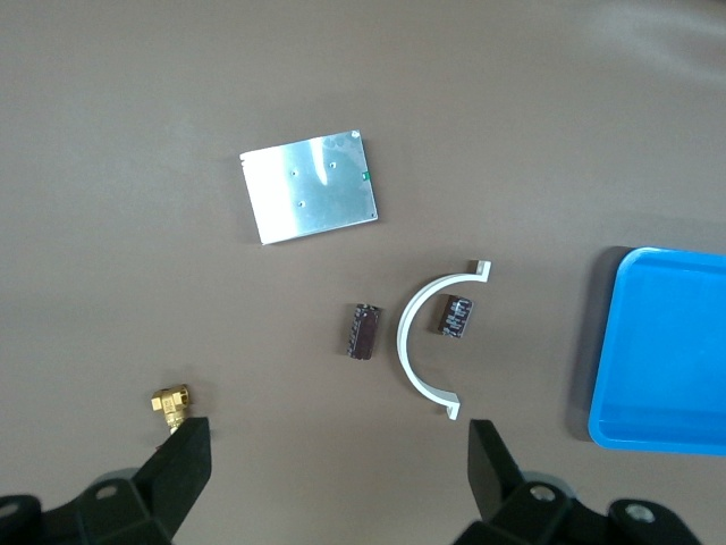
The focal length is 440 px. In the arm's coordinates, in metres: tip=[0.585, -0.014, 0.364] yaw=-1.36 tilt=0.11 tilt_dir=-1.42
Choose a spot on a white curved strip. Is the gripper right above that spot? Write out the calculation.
White curved strip: at (445, 397)
Spot straight below the gripper: (325, 300)
Error right in the image ≈ 0.143 m
Error up in the image ≈ -0.123 m
Image right, in the arm's axes = (cos(yaw), sin(yaw)) = (cos(-1.36), sin(-1.36)) = (0.209, -0.978)
Image up, in the arm's axes = (-sin(yaw), cos(yaw)) = (0.978, 0.209)
Move = error right × image right + error up × image up = 0.143 × (0.209, -0.978) + (-0.123) × (0.978, 0.209) = (-0.090, -0.166) m
Target = tip + move = (0.585, -0.014) + (-0.090, -0.166) = (0.495, -0.180) m
Length of the move = √((-0.090)² + (-0.166)²) = 0.189 m
Lined up (within 0.02 m)? 0.189 ≥ 0.02, so no
